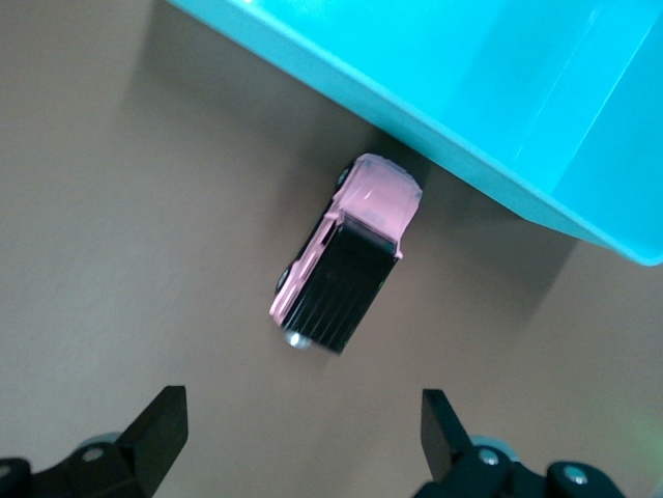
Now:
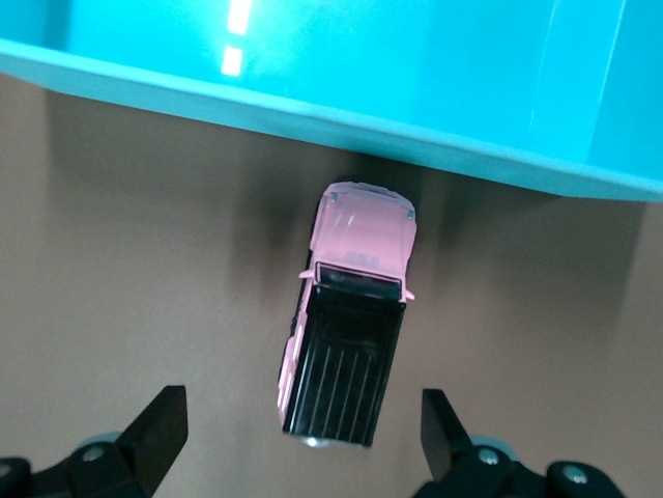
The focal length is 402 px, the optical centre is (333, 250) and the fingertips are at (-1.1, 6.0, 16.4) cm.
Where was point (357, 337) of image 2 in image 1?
[356, 272]
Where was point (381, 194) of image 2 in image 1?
[401, 173]
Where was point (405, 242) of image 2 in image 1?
[407, 214]
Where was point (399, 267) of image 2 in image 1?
[398, 231]
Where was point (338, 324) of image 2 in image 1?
[346, 259]
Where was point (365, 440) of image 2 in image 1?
[337, 348]
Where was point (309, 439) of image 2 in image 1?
[294, 337]
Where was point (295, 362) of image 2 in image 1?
[303, 277]
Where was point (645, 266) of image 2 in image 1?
[561, 288]
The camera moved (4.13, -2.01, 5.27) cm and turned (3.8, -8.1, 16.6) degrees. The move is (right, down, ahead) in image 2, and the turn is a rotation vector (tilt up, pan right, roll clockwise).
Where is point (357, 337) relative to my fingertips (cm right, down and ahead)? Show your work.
In image 1: (356, 272)
Lens distortion: small
Corrected for the turn = (356, 272) rotated by (-3.8, 8.1, -16.6) degrees = (423, 283)
Shift in x = 423 - 357 = 66 px
Pixels from centre = 423 - 333 = 90 px
Depth = (focal length × move right - pixels from centre × move ahead) / shift = (402 × 4.13 - 90 × 5.27) / 66 = (1660.26 - 474.3) / 66 = 1185.96 / 66 = 18.0 cm
Right of the camera = (x - centre x) × depth / focal length = (357 - 333) × 18.0 / 402 = 1.1 cm
Down from the camera = (y - centre y) × depth / focal length = (337 - 250) × 18.0 / 402 = 3.9 cm
From the fingertips = (right, down, depth) - fingertips = (1.1, 3.9, 18.0) - (-1.1, 6.0, 16.4) = (2.2, -2.1, 1.6) cm
Between the fingers? no
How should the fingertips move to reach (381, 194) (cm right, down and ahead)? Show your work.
In image 1: (401, 173)
Lens distortion: small
Corrected for the turn = (401, 173) rotated by (-3.8, 8.1, -16.6) degrees = (437, 173)
Shift in x = 437 - 381 = 56 px
Pixels from centre = 437 - 333 = 104 px
Depth = (focal length × move right - pixels from centre × move ahead) / shift = (402 × 4.13 - 104 × 5.27) / 56 = (1660.26 - 548.08) / 56 = 1112.18 / 56 = 19.9 cm
Right of the camera = (x - centre x) × depth / focal length = (381 - 333) × 19.9 / 402 = 2.4 cm
Down from the camera = (y - centre y) × depth / focal length = (194 - 250) × 19.9 / 402 = -2.8 cm
From the fingertips = (right, down, depth) - fingertips = (2.4, -2.8, 19.9) - (-1.1, 6.0, 16.4) = (3.5, -8.8, 3.5) cm
Between the fingers? no
